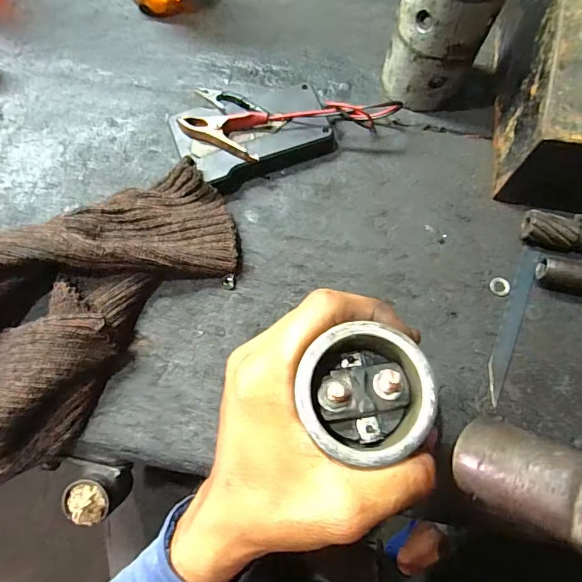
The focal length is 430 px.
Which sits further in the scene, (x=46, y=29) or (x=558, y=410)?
(x=46, y=29)

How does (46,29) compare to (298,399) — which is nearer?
(298,399)

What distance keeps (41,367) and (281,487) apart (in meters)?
0.17

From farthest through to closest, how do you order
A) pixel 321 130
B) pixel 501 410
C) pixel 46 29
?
pixel 46 29 > pixel 321 130 > pixel 501 410

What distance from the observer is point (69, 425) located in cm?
27.4

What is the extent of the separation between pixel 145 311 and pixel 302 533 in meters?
0.19

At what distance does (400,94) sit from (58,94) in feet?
0.94

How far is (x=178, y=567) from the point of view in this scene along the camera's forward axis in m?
0.21

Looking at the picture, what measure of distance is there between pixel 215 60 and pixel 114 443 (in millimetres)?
323

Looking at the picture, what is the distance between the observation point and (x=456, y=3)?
0.892 feet

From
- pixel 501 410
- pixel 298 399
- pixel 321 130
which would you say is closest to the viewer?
pixel 298 399

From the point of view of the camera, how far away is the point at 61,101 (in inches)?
14.34

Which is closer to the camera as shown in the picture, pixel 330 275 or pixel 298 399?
pixel 298 399

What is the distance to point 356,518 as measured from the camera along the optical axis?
17.2cm

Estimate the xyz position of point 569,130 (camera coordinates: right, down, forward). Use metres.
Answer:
(0.172, -0.099, 0.266)

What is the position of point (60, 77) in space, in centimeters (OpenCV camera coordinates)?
(-20.0, -18.6, 37.4)

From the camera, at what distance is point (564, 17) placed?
0.27 meters

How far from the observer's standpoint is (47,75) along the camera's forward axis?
0.37m

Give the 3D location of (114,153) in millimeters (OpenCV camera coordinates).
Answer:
(-144, -112, 350)

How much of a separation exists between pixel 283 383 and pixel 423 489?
72mm

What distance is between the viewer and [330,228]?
0.33 m

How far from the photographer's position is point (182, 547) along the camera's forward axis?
0.707ft

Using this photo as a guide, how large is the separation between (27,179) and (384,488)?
13.55 inches
